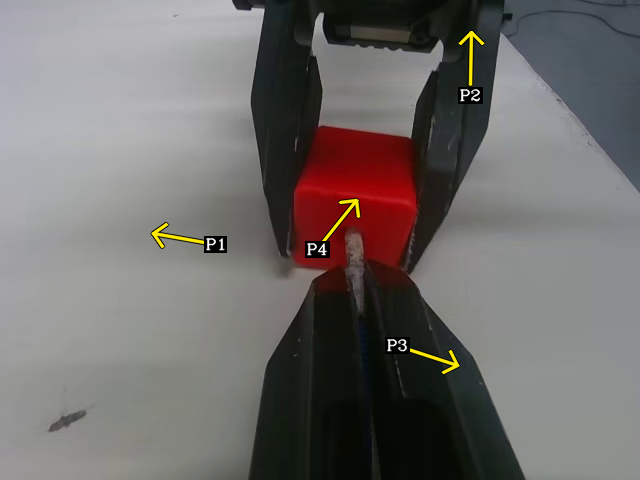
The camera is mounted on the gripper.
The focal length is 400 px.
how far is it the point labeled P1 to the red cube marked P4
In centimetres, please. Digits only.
6.8
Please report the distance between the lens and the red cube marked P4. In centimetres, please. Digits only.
9.4
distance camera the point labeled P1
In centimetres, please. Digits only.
12.3
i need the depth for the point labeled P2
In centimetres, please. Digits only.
9.7
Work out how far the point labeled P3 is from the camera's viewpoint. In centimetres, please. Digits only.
6.5
